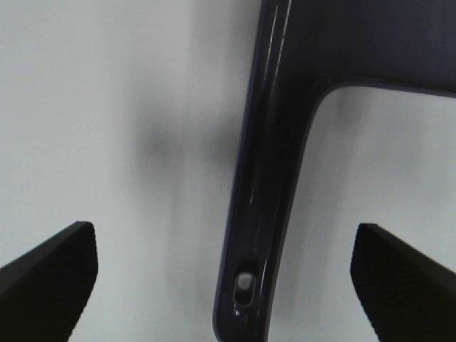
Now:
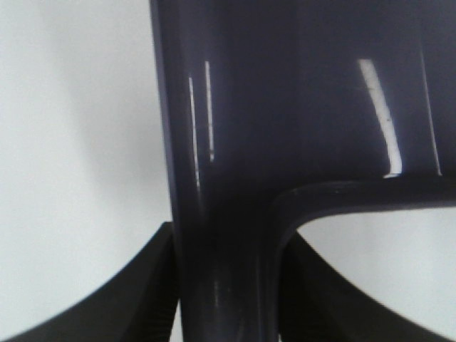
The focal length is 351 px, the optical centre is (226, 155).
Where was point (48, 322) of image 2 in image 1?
on the gripper
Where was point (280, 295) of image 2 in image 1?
on the gripper
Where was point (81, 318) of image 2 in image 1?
on the gripper
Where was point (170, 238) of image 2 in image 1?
on the gripper
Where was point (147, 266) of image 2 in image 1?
on the gripper
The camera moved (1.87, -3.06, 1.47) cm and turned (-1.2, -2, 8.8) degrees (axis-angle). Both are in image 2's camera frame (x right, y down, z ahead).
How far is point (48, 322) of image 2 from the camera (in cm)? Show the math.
Match in image 1: it moves with the camera, so can't triangulate
Depth ≈ 6.4 cm
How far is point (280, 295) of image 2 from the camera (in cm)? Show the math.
Match in image 1: it moves with the camera, so can't triangulate
Depth ≈ 10.5 cm
